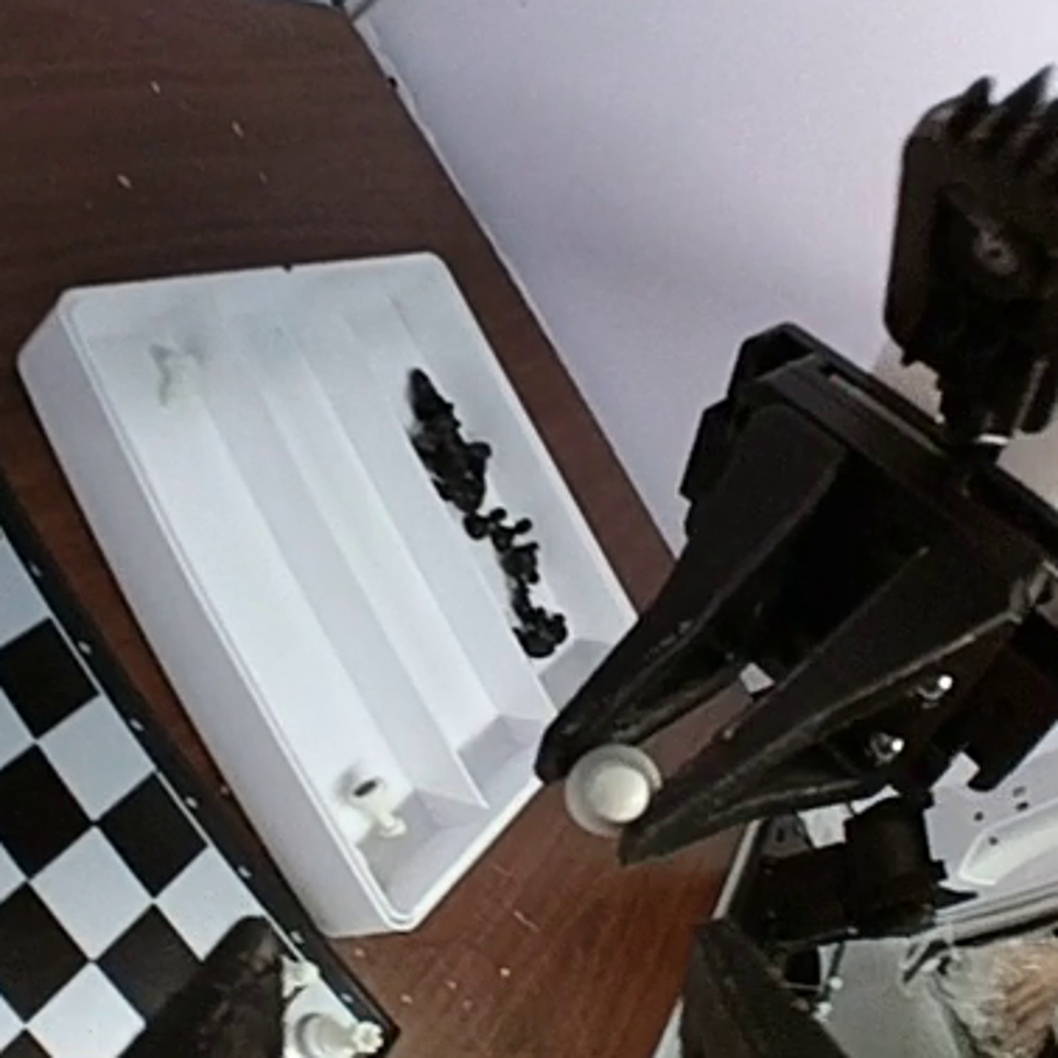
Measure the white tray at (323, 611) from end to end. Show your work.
Real span ≈ 26.7 cm
Edges: (202, 278), (500, 826)
Apparent span = √((500 − 202)² + (826 − 278)²) = 624 px
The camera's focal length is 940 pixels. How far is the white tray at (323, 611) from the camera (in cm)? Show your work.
Depth = focal length × real span ÷ apparent span = 940 × 26.7 ÷ 624 = 40.2 cm
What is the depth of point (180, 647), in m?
0.33
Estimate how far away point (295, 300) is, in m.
0.47
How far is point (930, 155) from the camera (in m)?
0.12
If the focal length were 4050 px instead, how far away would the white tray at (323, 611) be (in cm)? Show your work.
Depth = focal length × real span ÷ apparent span = 4050 × 26.7 ÷ 624 = 173.3 cm
